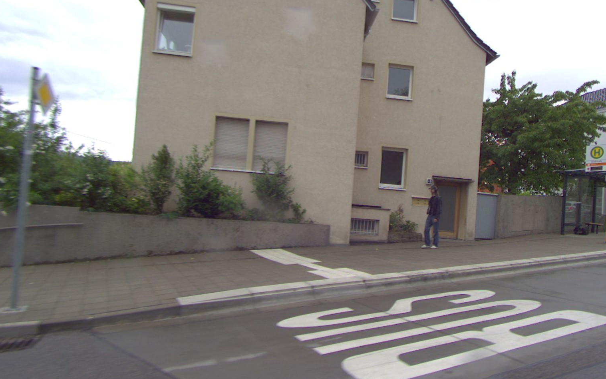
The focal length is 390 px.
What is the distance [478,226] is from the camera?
48.6ft

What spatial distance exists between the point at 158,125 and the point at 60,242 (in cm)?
418

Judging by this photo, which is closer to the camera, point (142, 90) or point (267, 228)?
point (267, 228)

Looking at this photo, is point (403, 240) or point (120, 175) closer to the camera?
point (120, 175)

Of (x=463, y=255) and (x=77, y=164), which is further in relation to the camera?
(x=77, y=164)

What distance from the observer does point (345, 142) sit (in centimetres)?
1189

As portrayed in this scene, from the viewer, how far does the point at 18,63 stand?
5.19 m

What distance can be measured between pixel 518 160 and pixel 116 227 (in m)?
18.0

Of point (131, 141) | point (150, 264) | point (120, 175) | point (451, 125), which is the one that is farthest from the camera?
point (451, 125)

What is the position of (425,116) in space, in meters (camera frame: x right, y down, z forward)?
(4.57, -2.59, 14.37)

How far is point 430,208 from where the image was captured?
38.4 ft

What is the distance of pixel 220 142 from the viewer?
11.9 meters

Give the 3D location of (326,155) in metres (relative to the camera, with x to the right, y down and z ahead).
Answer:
(0.74, -0.99, 11.87)

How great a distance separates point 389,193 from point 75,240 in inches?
384

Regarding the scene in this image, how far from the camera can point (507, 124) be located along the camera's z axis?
18681mm

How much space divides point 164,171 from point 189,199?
0.92 metres

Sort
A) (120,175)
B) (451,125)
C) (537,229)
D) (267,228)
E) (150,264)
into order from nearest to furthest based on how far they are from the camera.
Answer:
1. (150,264)
2. (120,175)
3. (267,228)
4. (451,125)
5. (537,229)

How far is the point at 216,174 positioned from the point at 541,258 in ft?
28.9

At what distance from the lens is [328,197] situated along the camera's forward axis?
11814 millimetres

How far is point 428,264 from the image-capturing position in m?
8.02

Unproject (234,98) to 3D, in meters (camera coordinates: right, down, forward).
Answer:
(-2.00, -2.57, 11.80)

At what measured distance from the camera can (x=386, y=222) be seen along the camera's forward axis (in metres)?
13.0

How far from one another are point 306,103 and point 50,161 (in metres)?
6.65
